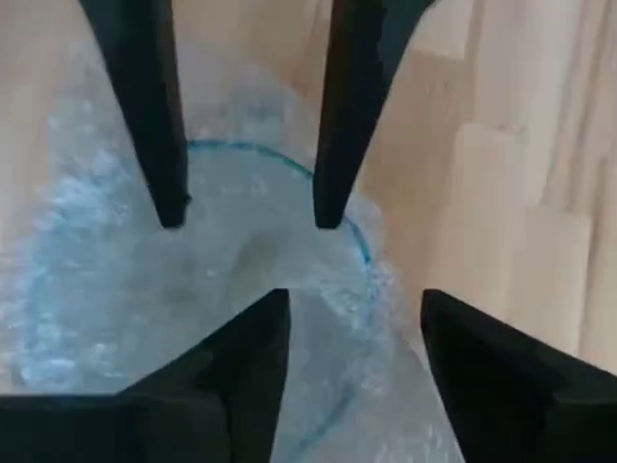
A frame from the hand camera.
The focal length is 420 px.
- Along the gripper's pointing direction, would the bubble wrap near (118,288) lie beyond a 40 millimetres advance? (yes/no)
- Yes
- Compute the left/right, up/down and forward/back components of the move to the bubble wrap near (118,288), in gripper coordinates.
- Left 113 millimetres, down 41 millimetres and forward 89 millimetres
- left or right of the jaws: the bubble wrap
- Left
